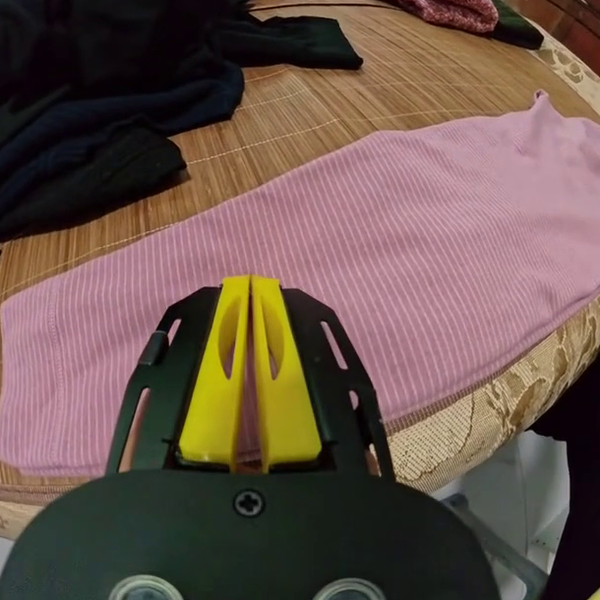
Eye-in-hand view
The spot at pixel (20, 307) has a depth from the camera of 6.9in.
The distance between the camera and the spot at pixel (52, 385) comes out to 6.4in.
The depth of the spot at pixel (72, 264) exceeds that of the spot at pixel (51, 408) by 2.9in.
The depth at the spot at pixel (445, 146) is 10.7in.
